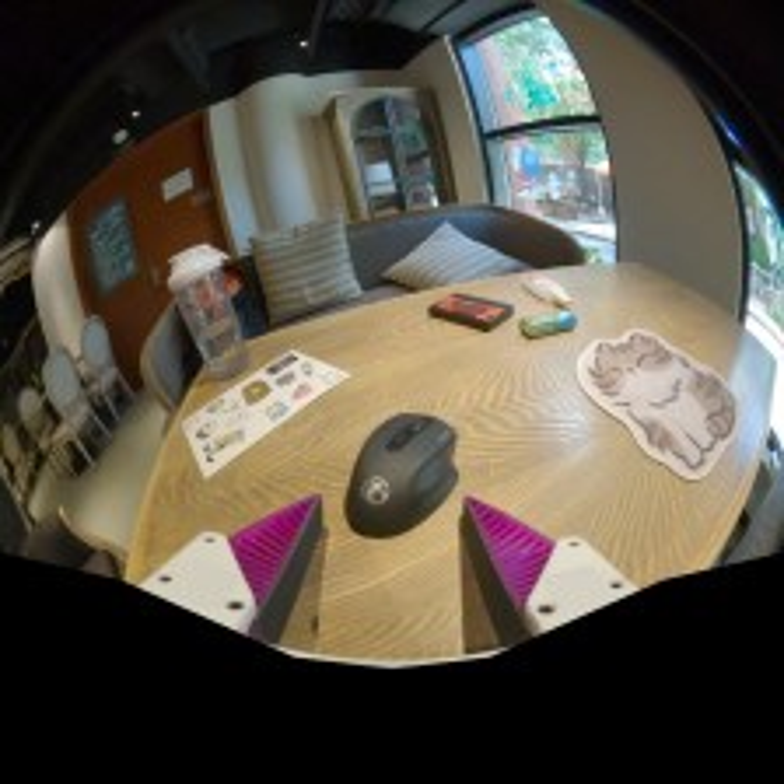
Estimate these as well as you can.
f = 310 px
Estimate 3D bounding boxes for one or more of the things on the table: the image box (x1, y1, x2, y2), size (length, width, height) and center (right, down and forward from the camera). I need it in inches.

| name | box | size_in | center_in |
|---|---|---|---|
| black computer mouse | [346, 413, 458, 539] | [4.1, 2.5, 1.5] | [0.4, 2.5, 8.9] |

